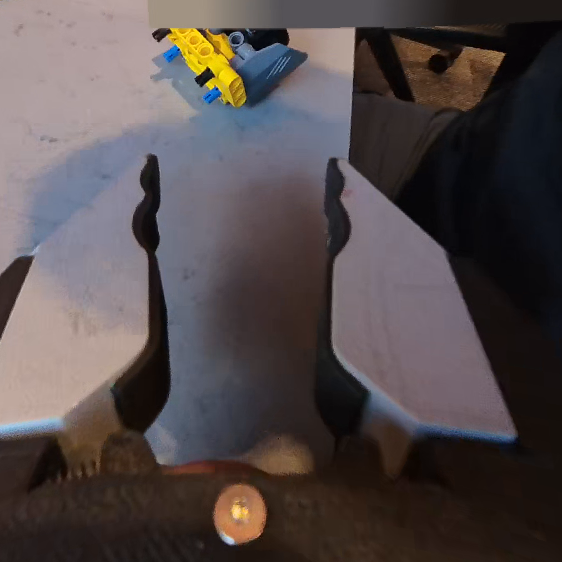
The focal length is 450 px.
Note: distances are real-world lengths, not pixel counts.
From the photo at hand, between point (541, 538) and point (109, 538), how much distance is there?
4.8 cm

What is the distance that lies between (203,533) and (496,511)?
3.5cm

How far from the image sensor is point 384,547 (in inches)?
2.15

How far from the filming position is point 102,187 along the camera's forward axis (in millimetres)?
177

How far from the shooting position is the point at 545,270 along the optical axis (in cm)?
23.2

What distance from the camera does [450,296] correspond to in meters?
0.088

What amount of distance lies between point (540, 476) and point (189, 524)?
44 millimetres

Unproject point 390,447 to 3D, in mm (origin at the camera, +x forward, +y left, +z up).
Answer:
(73, -15, -23)

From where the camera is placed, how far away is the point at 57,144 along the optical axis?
0.583 feet

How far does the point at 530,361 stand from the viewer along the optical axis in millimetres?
78

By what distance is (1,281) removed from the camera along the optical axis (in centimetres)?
8.3

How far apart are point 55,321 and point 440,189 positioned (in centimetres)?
27.9

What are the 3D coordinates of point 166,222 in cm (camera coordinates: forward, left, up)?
(18.0, 4.8, 2.6)

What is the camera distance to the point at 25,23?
19.3 cm

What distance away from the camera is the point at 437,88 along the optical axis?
1234mm

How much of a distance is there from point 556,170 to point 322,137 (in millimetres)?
120

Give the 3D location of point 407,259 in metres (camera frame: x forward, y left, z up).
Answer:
(0.094, -0.025, 0.006)
